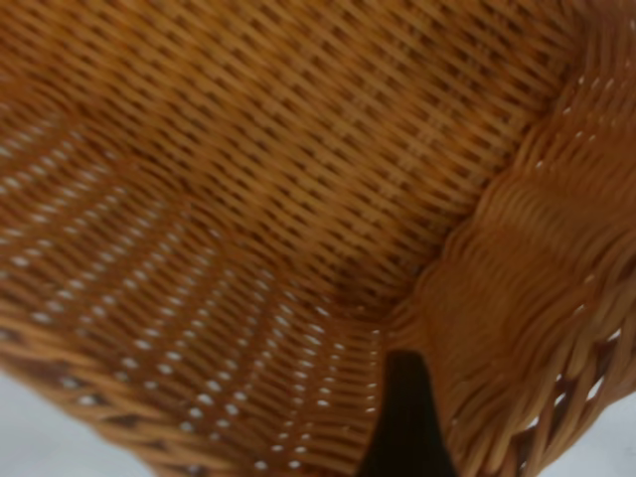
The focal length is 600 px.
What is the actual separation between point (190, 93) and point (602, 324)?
0.482ft

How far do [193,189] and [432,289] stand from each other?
90 millimetres

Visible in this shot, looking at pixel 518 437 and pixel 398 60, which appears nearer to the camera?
pixel 518 437

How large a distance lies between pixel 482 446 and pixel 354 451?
4.2cm

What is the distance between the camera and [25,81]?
213mm

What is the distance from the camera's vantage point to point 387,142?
7.86 inches

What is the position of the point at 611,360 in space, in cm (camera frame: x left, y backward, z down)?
(-5.9, -12.1, 2.3)

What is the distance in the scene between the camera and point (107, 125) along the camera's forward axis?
8.41 inches

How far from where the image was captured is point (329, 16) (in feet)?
0.641

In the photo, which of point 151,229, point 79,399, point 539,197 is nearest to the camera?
point 79,399

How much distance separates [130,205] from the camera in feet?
0.659

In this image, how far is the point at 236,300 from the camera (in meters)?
0.194

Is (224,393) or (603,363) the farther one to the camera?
(224,393)

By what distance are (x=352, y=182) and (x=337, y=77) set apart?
3.5cm

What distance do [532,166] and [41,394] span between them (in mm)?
151

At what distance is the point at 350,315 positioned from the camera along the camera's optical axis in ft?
0.696

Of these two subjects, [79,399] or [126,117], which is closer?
[79,399]

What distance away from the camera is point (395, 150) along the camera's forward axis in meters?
0.200

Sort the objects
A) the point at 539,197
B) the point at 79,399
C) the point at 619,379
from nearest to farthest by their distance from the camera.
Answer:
the point at 619,379, the point at 79,399, the point at 539,197

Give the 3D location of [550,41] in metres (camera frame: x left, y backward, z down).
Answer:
(-0.073, -0.187, -0.062)

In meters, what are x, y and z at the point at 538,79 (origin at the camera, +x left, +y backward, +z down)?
(-0.070, -0.190, -0.051)

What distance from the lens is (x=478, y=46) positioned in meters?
0.191

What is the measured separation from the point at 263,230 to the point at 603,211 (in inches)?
4.35
